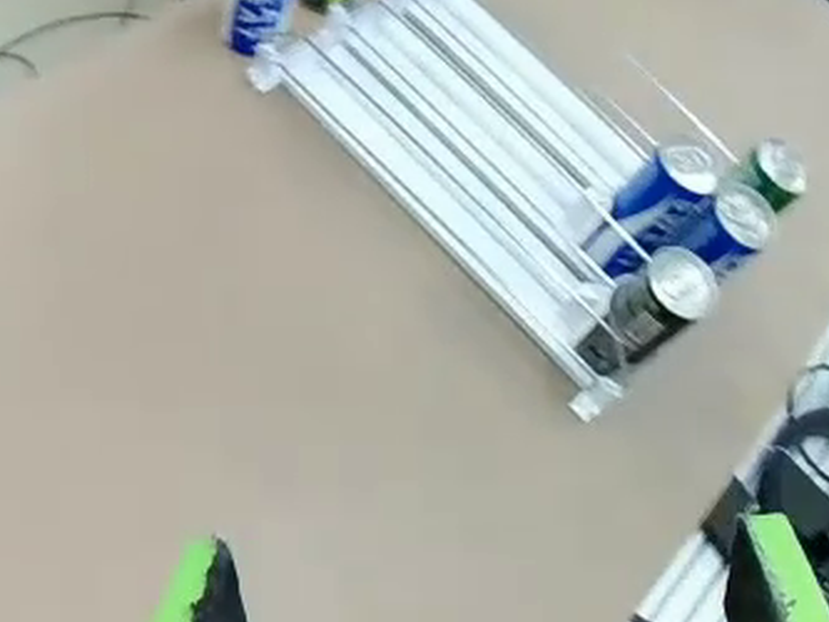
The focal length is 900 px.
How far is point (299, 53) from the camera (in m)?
0.717
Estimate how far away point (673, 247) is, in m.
0.645
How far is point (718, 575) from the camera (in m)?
0.799
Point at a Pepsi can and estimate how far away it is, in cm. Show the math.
Position in the image: (663, 197)
Opposite edges: (625, 184), (679, 232)
Apparent span = √((679 - 625)² + (232 - 184)²) = 72 px
Physical span ≈ 5.2 cm
Distance from the camera = focal length · physical span / apparent span = 900 · 5.2 / 72 = 65.0 cm
